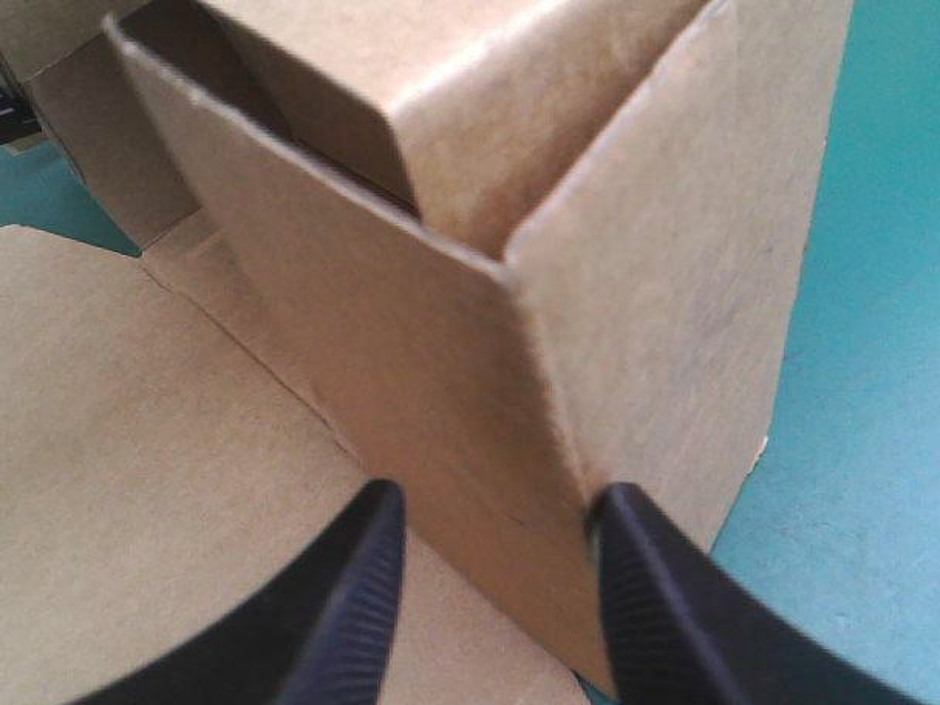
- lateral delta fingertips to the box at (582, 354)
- right 1.0 centimeters
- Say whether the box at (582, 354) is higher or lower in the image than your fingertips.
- higher
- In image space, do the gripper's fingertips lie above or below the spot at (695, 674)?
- above
